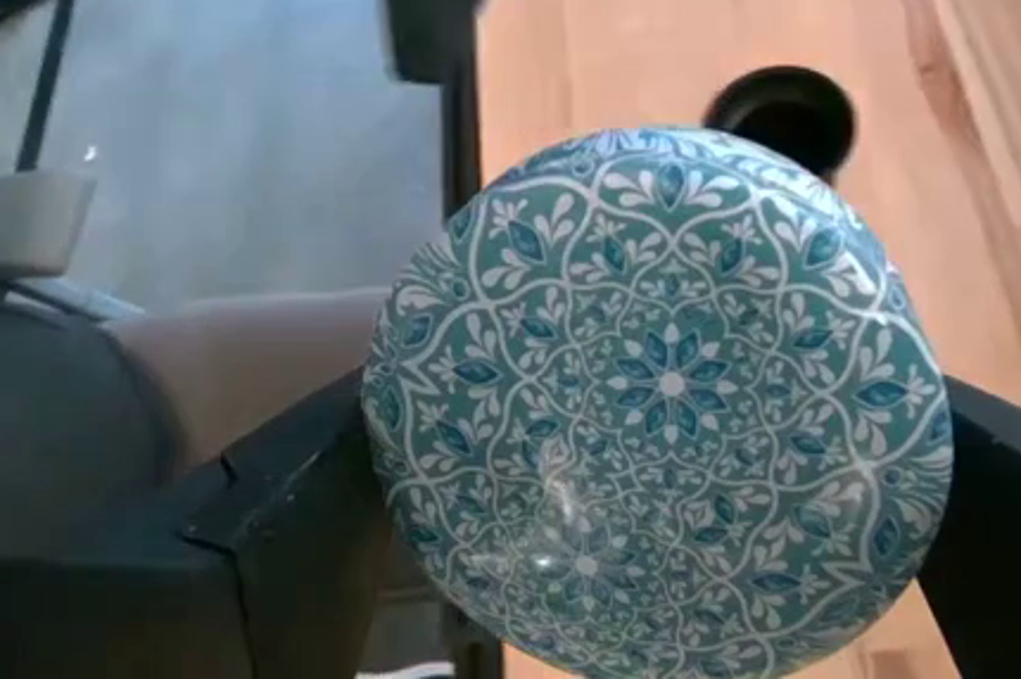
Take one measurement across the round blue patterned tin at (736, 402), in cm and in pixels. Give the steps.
Actual size ≈ 6.2 cm
Edge pixels: (364, 402), (946, 402)
Size in the image = 946 − 364 = 582 px
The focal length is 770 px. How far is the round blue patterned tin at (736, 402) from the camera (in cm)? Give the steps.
Depth = focal length × actual size ÷ size in the image = 770 × 6.2 ÷ 582 = 8.2 cm
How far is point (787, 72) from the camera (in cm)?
17.1
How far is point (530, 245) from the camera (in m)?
0.077
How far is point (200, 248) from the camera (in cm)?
157.5
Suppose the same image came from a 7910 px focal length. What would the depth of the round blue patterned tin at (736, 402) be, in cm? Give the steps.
Depth = focal length × actual size ÷ size in the image = 7910 × 6.2 ÷ 582 = 84.3 cm
